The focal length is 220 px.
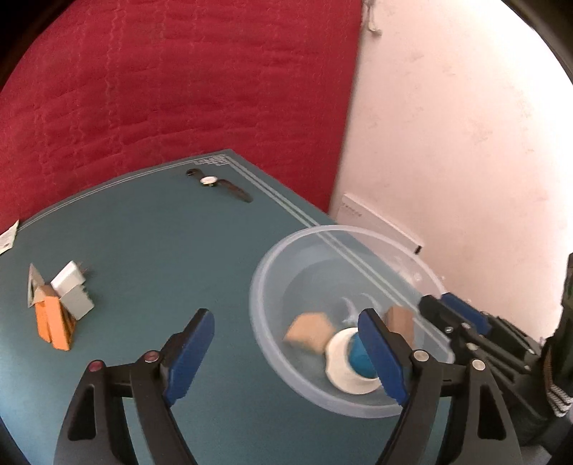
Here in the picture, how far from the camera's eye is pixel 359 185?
2.766ft

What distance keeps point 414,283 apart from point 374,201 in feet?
2.067

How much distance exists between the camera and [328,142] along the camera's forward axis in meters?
0.749

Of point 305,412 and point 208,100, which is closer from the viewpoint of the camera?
point 305,412

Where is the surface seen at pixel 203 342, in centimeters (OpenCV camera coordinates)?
(-4.0, 4.4, 9.4)

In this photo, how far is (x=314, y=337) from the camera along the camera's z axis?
18.4cm

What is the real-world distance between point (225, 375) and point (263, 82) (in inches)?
25.07

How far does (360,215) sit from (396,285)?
67.0cm

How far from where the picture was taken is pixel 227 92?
43.4 centimetres

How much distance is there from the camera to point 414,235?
27.98 inches

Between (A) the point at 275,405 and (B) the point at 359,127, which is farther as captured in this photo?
(B) the point at 359,127

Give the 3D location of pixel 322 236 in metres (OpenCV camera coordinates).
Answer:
(0.044, -0.017, 0.268)

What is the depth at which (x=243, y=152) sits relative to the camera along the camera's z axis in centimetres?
57.4

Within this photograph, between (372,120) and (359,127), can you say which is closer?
(372,120)

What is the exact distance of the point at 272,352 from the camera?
5.86 inches

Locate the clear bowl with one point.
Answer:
(272,265)

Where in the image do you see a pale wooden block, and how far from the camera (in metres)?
(310, 332), 0.185 metres

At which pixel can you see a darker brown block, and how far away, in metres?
(401, 320), 0.199 metres

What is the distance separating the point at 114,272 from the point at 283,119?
595mm

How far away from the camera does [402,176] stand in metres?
0.673

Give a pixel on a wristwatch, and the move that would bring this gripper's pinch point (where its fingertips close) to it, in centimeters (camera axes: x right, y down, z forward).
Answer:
(208, 180), offset (-14.9, -16.8, 25.4)

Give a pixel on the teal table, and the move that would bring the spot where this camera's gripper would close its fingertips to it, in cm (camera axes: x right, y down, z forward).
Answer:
[161, 243], offset (-16.6, -4.4, 12.8)
